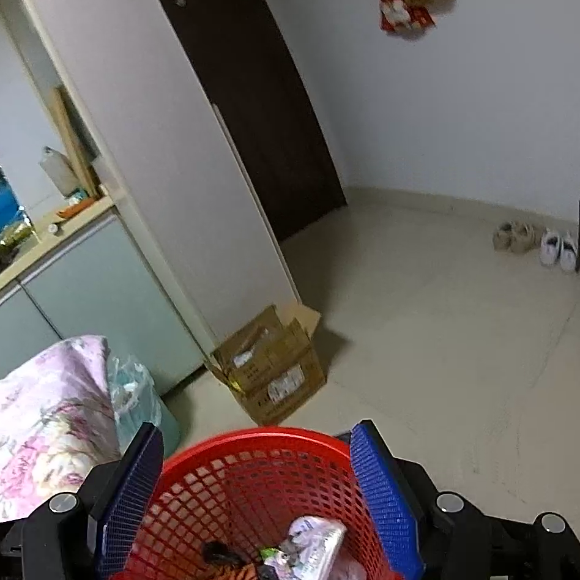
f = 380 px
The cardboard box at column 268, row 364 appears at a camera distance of 105.2 centimeters.
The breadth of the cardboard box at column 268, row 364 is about 30.9 centimeters.
